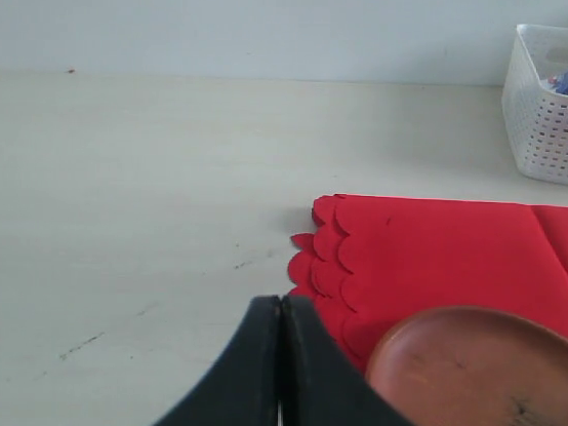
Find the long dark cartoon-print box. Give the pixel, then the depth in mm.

not in frame

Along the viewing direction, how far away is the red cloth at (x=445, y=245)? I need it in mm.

approximately 389 mm

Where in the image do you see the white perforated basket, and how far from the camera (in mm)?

(x=558, y=109), 434 mm

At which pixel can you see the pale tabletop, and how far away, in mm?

(x=118, y=201), 423 mm

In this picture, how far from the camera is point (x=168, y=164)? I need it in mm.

approximately 471 mm

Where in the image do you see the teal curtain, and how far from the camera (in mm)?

not in the image

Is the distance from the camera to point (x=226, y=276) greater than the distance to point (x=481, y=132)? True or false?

false

